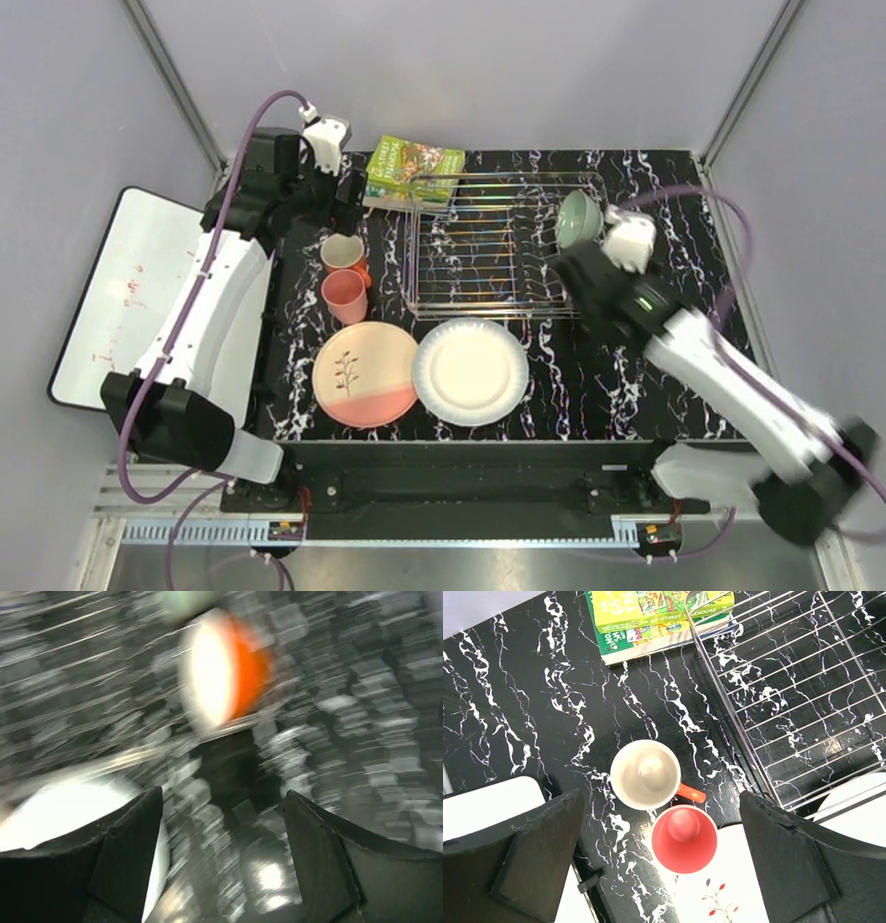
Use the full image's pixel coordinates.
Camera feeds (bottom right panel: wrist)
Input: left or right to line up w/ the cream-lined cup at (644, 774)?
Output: Left.
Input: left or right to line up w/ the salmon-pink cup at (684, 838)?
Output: Right.
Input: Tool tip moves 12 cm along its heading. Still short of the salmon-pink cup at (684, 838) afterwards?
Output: No.
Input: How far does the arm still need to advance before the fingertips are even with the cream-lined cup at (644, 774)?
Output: Approx. 16.6 cm.
